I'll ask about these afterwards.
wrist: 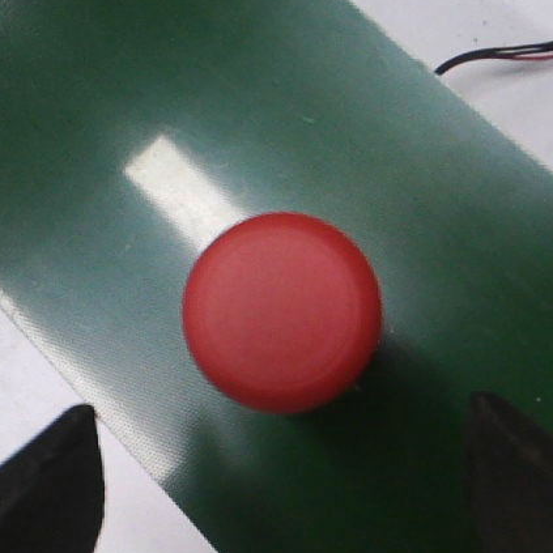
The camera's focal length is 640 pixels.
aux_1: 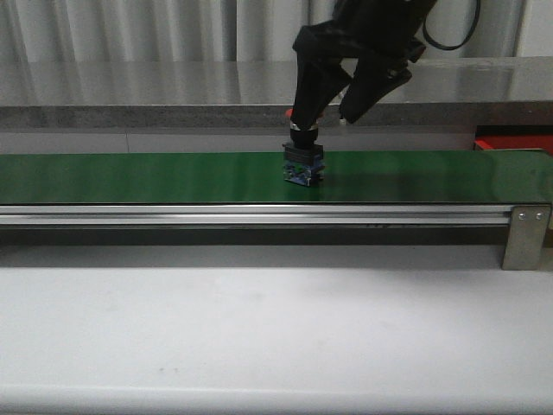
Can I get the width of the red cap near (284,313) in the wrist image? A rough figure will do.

4 cm, roughly.

